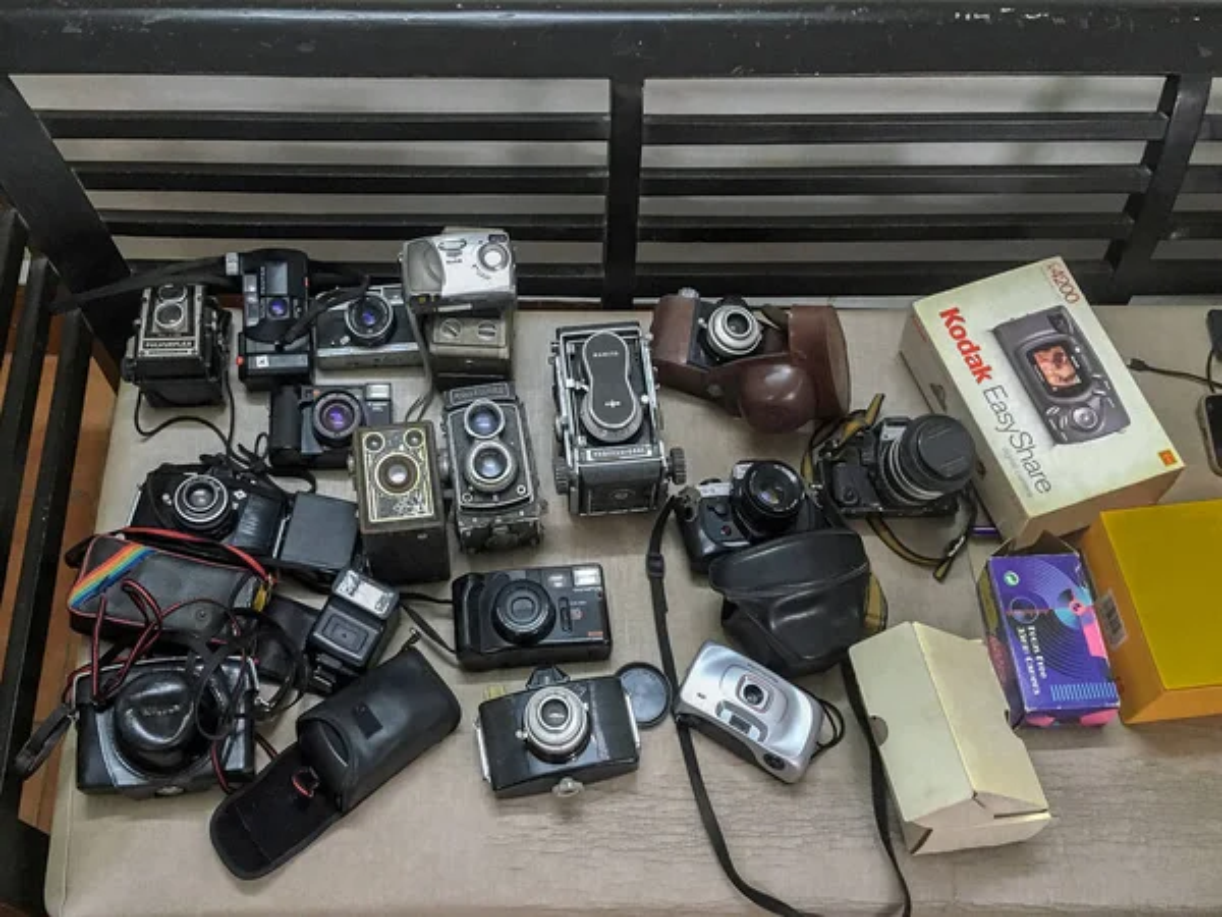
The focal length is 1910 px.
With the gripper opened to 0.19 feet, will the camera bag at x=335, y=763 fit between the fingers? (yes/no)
no
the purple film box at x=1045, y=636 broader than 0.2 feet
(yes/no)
yes
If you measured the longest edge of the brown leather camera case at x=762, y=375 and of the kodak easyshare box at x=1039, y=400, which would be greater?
the kodak easyshare box
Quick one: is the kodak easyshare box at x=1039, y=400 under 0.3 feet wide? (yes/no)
no
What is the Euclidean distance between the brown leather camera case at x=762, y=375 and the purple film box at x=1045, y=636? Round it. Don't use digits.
one foot
